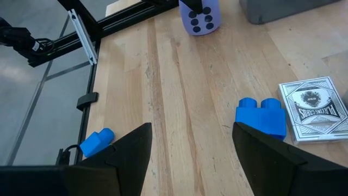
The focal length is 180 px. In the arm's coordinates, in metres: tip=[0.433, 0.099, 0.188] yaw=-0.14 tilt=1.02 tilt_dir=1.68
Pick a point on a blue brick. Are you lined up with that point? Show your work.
Blue brick: at (262, 115)
Going straight down, the gripper lands at: (230, 181)
Error right in the image ≈ 0.060 m
Error up in the image ≈ 0.074 m
Image right, in the arm's axes = (cos(yaw), sin(yaw)) = (cos(-0.14), sin(-0.14)) = (0.990, -0.140)
Image up, in the arm's axes = (-sin(yaw), cos(yaw)) = (0.140, 0.990)
Move = error right · image right + error up · image up = 0.060 · (0.990, -0.140) + 0.074 · (0.140, 0.990) = (0.070, 0.065) m
New position = tip + move = (0.433, 0.099) + (0.070, 0.065) = (0.503, 0.164) m
Length of the move = √(0.070² + 0.065²) = 0.096 m
Lined up (within 0.02 m)? 0.096 ≥ 0.02, so no
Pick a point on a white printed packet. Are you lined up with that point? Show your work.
White printed packet: at (312, 109)
Going straight down, the gripper lands at: (230, 181)
Error right in the image ≈ 0.125 m
Error up in the image ≈ 0.077 m
Image right, in the arm's axes = (cos(yaw), sin(yaw)) = (cos(-0.14), sin(-0.14)) = (0.990, -0.140)
Image up, in the arm's axes = (-sin(yaw), cos(yaw)) = (0.140, 0.990)
Move = error right · image right + error up · image up = 0.125 · (0.990, -0.140) + 0.077 · (0.140, 0.990) = (0.135, 0.059) m
New position = tip + move = (0.433, 0.099) + (0.135, 0.059) = (0.568, 0.158) m
Length of the move = √(0.135² + 0.059²) = 0.147 m
Lined up (within 0.02 m)? 0.147 ≥ 0.02, so no
